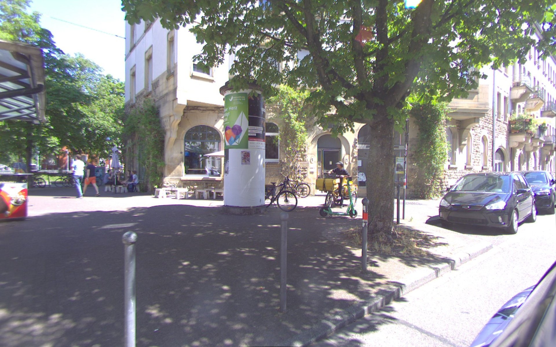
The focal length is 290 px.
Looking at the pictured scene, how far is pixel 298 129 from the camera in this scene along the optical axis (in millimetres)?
13790

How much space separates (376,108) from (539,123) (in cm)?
3041

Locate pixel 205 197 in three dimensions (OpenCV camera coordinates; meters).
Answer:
(-3.03, 1.13, 12.61)

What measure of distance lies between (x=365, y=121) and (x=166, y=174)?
10866 mm

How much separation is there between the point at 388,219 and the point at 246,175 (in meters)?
4.32

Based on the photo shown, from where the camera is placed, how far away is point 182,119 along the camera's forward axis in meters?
14.0

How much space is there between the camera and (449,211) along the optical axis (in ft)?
26.3

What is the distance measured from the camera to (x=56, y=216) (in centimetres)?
774

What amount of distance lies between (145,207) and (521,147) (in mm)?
30505

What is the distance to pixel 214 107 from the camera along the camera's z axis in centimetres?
1413

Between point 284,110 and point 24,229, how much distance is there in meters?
10.9

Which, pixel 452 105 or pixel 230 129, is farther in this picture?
pixel 452 105

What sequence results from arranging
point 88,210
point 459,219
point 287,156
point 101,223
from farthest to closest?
point 287,156 > point 88,210 > point 459,219 > point 101,223

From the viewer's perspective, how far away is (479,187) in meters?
9.39

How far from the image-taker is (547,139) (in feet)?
90.2

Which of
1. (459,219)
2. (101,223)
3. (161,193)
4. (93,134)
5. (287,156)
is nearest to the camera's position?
(101,223)

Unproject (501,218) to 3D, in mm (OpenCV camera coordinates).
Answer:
(5709, 1163, 7234)

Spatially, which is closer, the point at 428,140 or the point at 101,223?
the point at 101,223

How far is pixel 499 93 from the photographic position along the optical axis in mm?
21007

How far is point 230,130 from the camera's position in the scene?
896cm

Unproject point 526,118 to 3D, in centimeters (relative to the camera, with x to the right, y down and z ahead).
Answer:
(1979, -390, 2254)

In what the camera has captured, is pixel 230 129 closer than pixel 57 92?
Yes

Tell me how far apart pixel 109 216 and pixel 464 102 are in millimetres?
16901
